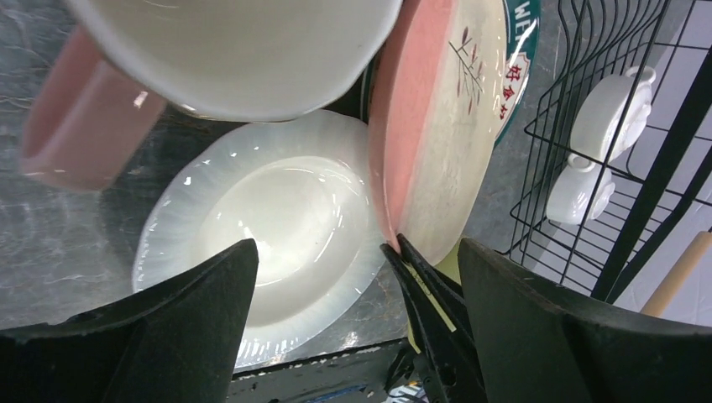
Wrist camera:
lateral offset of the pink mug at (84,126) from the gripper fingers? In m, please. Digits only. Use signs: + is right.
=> -0.060
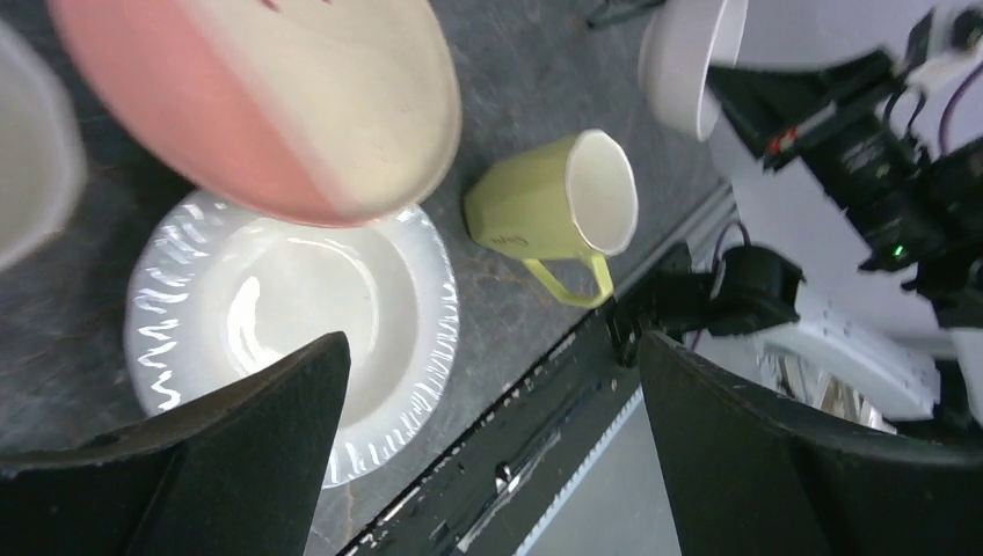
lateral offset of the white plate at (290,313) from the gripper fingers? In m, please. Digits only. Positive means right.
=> -0.117
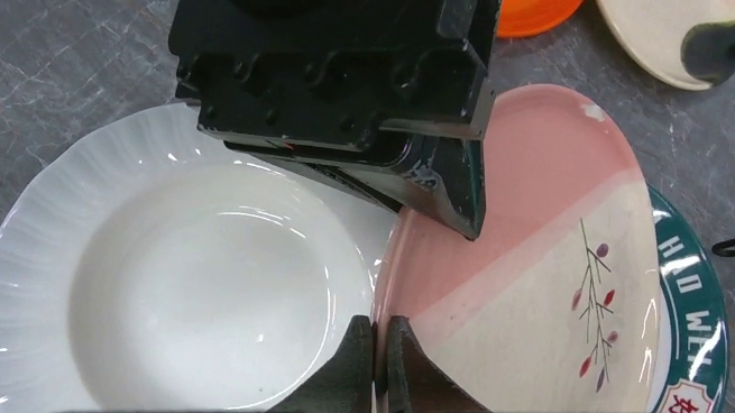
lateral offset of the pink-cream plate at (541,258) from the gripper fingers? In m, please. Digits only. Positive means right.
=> 0.067
